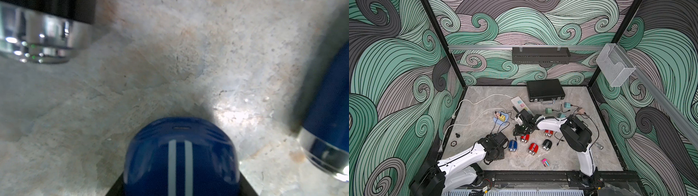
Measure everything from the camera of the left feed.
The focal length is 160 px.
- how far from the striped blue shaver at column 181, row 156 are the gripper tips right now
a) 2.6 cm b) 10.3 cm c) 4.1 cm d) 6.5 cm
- c) 4.1 cm
